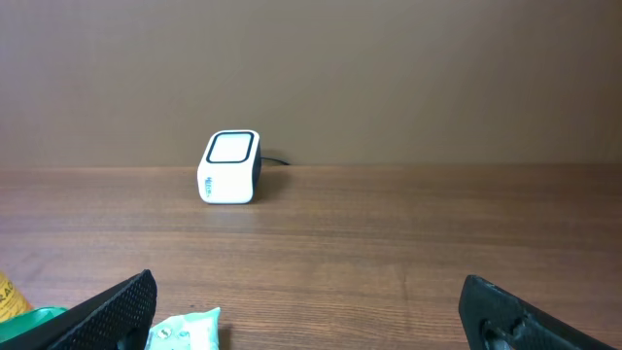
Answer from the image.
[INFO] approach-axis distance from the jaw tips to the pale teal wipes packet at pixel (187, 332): 0.116 m
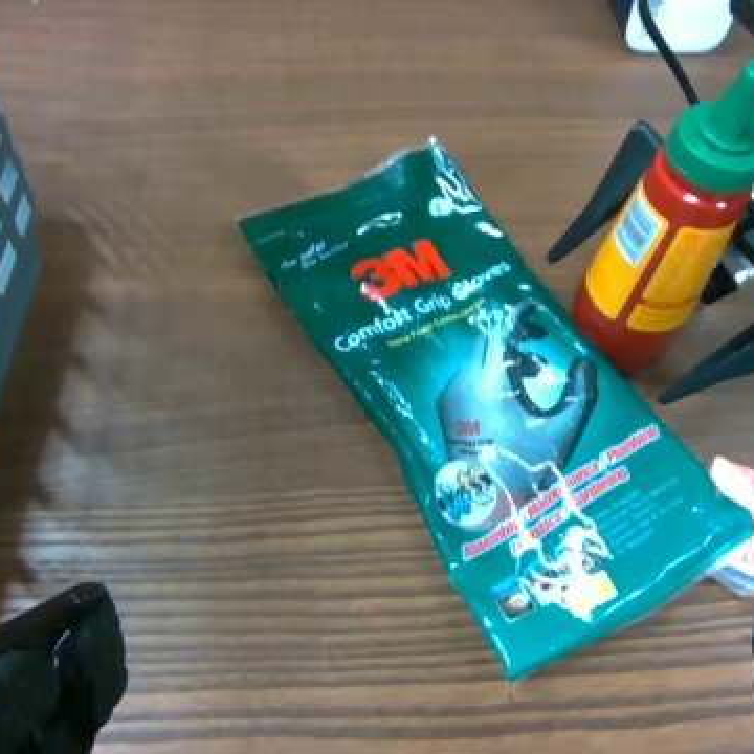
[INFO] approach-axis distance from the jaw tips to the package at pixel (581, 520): 0.185 m
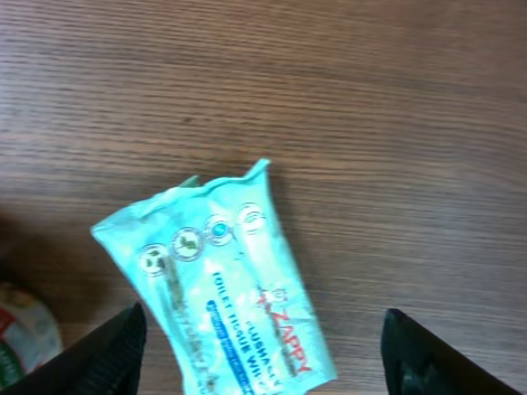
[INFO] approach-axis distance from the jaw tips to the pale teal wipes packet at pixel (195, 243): 0.062 m
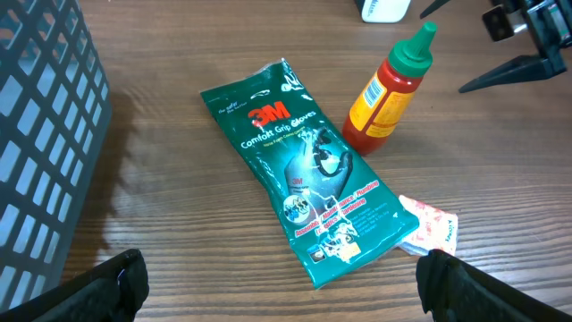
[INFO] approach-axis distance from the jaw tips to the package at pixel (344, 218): 0.189 m
